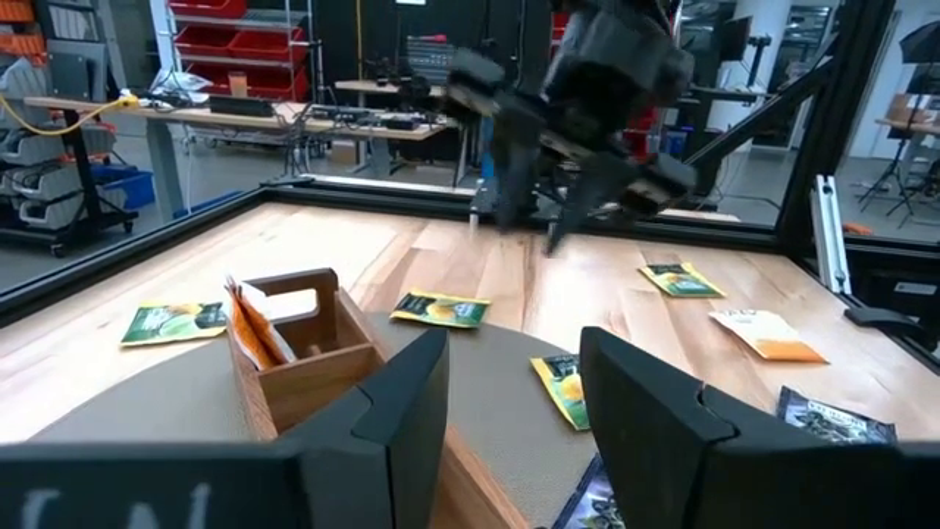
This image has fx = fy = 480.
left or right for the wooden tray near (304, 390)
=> left
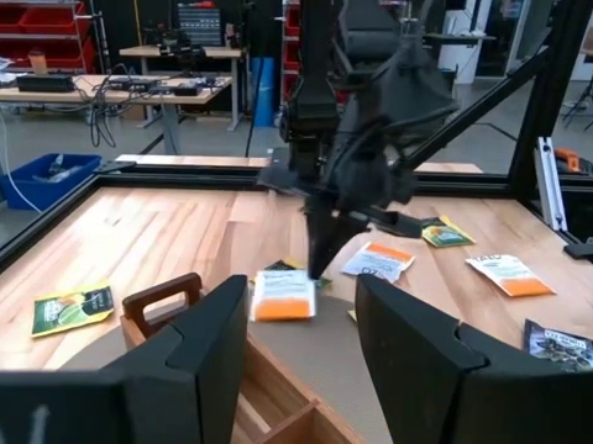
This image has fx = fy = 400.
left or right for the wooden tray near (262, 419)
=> left
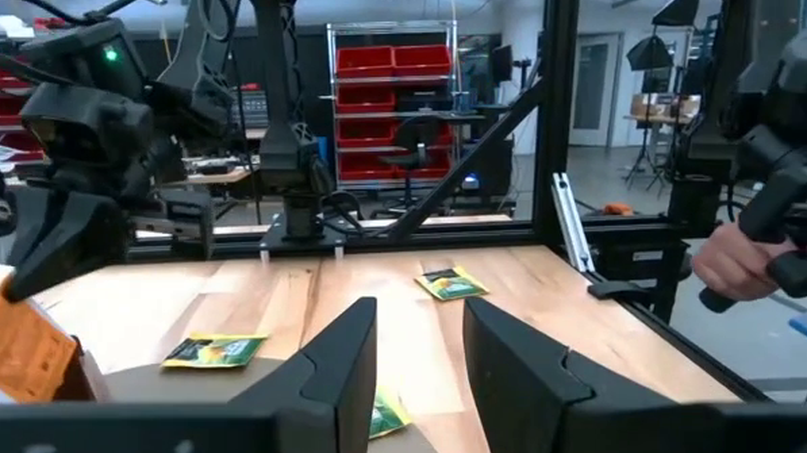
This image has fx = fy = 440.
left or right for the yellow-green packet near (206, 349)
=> left
